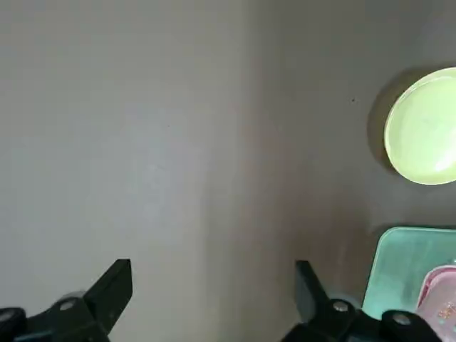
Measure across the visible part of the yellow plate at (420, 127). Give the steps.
True size: about 17.0 cm
Edges: (420, 80), (420, 183)
Size in pixels = 183 - 80 = 103 px
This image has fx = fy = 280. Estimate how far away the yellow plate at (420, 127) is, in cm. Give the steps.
Depth = focal length * true size / size in pixels = 280 * 17.0 / 103 = 46.2 cm
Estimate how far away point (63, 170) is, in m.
0.474
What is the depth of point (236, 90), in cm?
43.9
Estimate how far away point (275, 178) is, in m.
0.479
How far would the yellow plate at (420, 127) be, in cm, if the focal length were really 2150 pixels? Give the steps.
Depth = focal length * true size / size in pixels = 2150 * 17.0 / 103 = 354.9 cm
